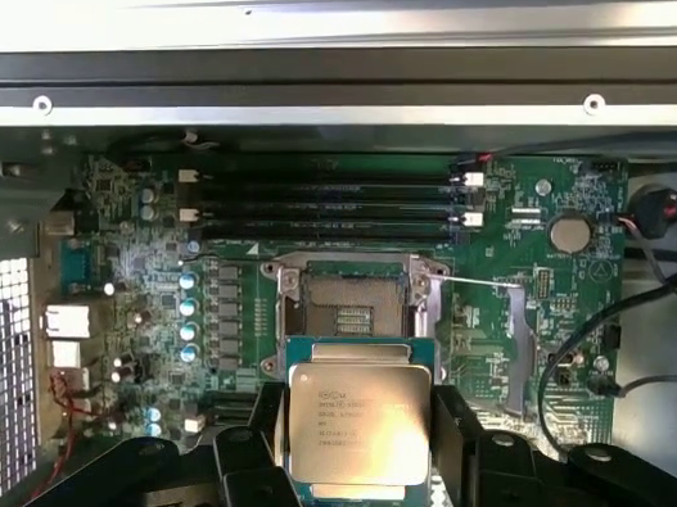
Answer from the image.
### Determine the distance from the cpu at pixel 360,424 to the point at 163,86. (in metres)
0.10

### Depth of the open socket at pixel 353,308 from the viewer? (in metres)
0.28

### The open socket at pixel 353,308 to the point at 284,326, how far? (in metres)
0.04

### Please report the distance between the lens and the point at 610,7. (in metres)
0.29

